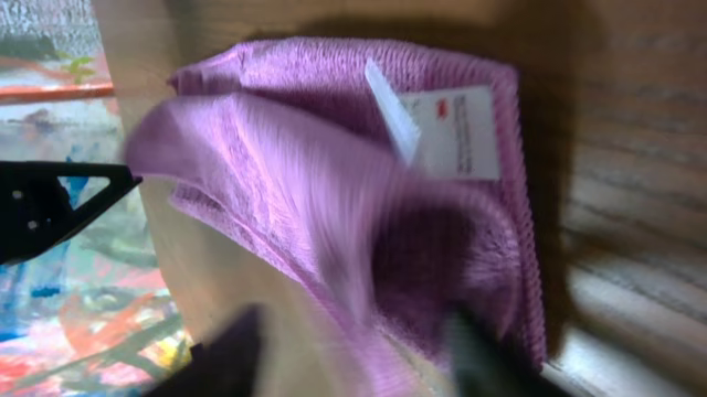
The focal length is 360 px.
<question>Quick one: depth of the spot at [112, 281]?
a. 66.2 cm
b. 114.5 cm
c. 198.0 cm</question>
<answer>b</answer>
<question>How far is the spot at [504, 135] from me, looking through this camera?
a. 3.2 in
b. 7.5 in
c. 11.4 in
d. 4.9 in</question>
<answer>a</answer>
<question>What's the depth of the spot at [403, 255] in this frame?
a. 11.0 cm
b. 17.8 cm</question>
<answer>a</answer>
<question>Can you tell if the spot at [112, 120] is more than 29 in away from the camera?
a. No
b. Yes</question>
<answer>b</answer>
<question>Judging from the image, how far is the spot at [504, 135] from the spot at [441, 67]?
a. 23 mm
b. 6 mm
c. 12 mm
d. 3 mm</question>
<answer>a</answer>
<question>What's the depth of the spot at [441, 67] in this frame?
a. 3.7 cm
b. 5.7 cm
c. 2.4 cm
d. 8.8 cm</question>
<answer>d</answer>
